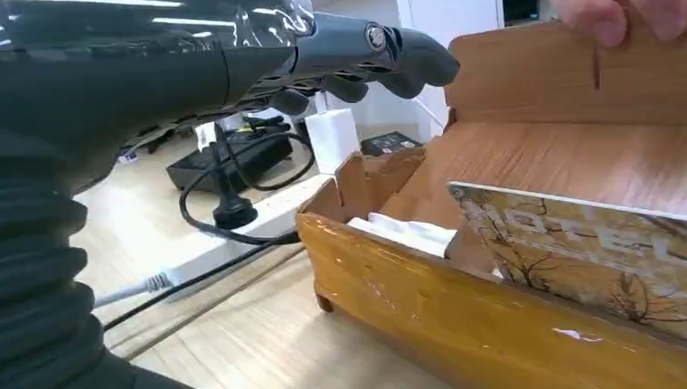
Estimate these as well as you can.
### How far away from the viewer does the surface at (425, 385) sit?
I'd say 17.5 cm.

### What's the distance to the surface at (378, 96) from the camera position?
Its depth is about 68.7 cm.

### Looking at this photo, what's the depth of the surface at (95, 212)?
Estimated at 61.5 cm.

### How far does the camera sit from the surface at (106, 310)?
Approximately 30.4 cm.

